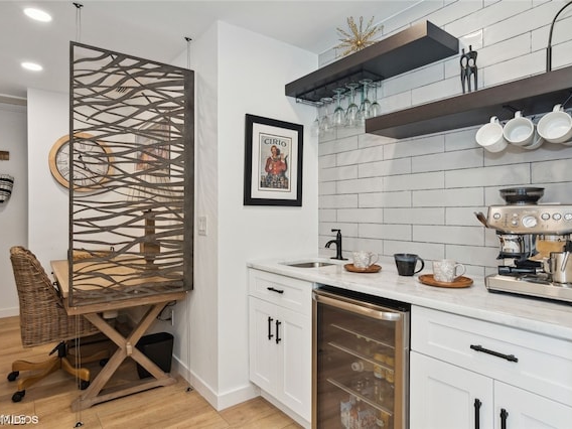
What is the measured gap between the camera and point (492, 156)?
181 centimetres

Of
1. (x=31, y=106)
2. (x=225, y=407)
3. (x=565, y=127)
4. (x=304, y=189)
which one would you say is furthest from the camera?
(x=31, y=106)

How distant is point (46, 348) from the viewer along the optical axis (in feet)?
10.5

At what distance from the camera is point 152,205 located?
2.36 metres

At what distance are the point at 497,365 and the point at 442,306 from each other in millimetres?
240

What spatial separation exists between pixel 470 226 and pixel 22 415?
113 inches

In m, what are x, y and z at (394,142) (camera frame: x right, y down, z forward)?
(0.69, -0.46, 2.28)

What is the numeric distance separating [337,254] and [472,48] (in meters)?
1.47

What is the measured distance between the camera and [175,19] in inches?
89.8

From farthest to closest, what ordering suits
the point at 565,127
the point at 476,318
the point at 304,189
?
the point at 304,189 > the point at 565,127 > the point at 476,318

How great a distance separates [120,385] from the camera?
2.56 metres

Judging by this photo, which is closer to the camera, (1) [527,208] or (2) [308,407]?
(1) [527,208]

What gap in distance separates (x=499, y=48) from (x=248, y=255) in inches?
72.3

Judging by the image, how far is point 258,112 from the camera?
2466 mm

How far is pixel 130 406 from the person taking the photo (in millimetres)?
2281

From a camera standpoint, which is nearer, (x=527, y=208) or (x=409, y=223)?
(x=527, y=208)

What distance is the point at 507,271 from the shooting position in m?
1.46

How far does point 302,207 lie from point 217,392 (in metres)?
1.40

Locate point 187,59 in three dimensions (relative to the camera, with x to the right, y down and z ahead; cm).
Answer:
(-74, -117, 266)

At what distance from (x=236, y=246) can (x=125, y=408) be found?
1258 mm

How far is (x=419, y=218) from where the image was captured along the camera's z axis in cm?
214

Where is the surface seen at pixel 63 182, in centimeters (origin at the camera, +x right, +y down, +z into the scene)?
(-244, -35, 382)

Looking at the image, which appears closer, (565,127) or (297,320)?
(565,127)
